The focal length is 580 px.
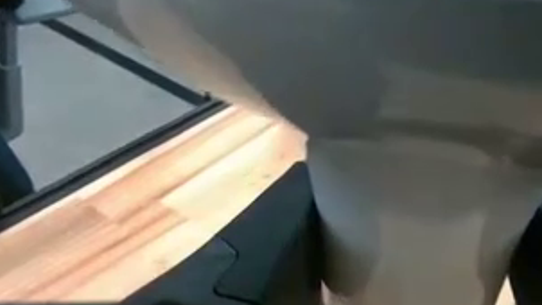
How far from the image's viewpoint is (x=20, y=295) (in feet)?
1.287

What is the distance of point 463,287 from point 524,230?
12mm

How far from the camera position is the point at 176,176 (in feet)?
1.621

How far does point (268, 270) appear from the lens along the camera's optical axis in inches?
2.67

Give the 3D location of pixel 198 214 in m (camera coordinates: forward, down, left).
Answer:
(0.461, 0.045, 0.053)

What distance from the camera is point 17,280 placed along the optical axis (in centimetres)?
40.0

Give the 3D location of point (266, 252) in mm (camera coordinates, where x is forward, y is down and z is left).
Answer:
(72, 12, 0)

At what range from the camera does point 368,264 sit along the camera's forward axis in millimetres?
84

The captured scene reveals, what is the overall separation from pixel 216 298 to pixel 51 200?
427mm

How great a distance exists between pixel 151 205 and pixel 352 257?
0.393 metres

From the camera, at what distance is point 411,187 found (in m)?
0.070

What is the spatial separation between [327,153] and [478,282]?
3.2cm

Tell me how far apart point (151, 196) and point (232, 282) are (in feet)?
1.365

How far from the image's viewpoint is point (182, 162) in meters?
0.509

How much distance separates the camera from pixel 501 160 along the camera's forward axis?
0.062 meters

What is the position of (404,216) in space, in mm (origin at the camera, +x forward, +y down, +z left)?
(74, 8, -17)

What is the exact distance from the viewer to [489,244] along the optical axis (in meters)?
0.078
